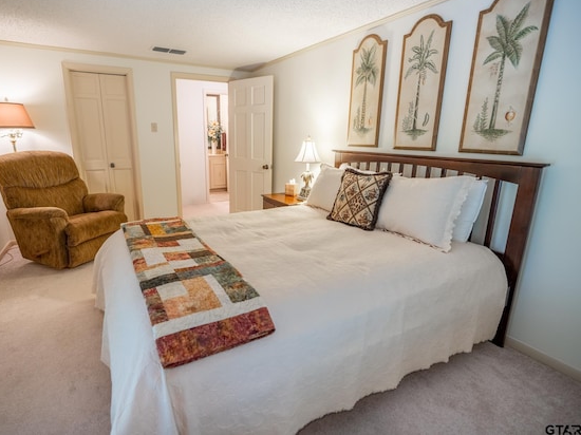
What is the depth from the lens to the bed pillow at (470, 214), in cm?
191.0
